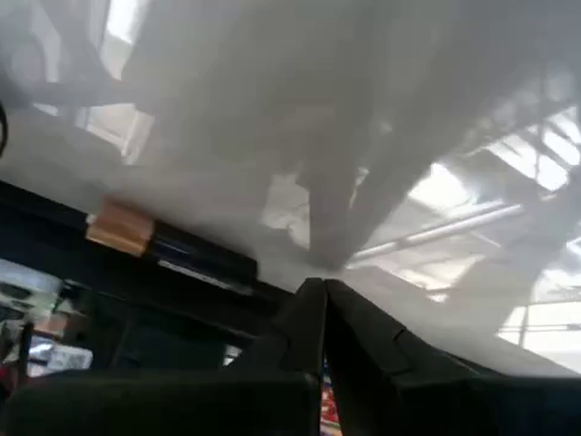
The camera sees pixel (459, 193) at a depth of 6.5 centimetres.
Of pixel (340, 296) and pixel (196, 127), the one in front from the camera's view is pixel (196, 127).
Going straight from pixel (424, 382) to pixel (459, 193) covers 3.2 centimetres.
Seen from the camera, pixel (306, 343) lies at a depth of 6.6 centimetres.
